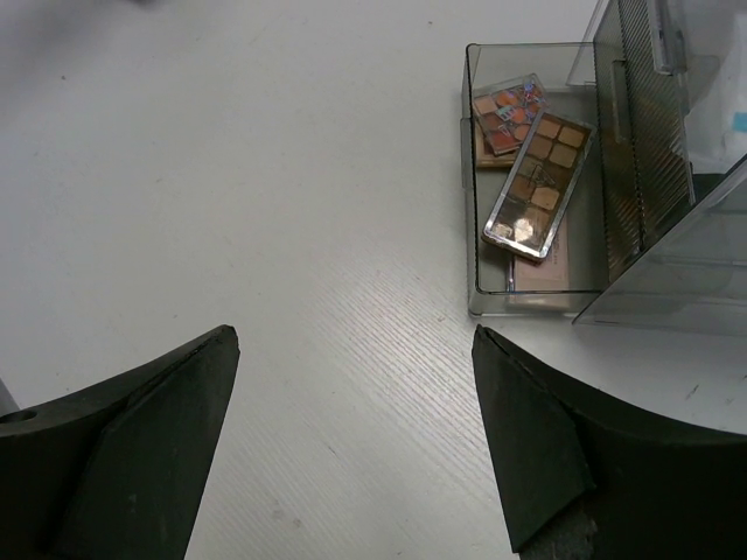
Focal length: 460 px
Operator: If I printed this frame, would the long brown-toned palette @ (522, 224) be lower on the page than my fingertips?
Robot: No.
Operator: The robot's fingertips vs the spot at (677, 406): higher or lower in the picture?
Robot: In the picture, the robot's fingertips appear higher than the spot at (677, 406).
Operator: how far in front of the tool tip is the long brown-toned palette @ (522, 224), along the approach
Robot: 0.181 m more.
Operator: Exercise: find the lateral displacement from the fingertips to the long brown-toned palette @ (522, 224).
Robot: That's 0.120 m to the right.
